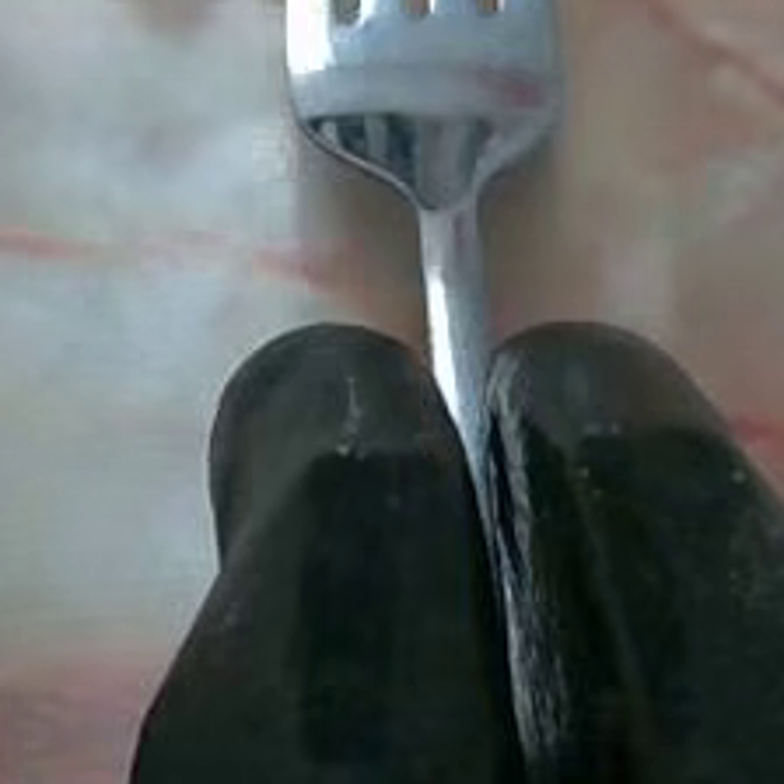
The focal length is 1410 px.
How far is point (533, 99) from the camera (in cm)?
13.3
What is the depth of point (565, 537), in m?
0.07
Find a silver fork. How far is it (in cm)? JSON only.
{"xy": [435, 92], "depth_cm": 13.3}
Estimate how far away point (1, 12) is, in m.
0.14
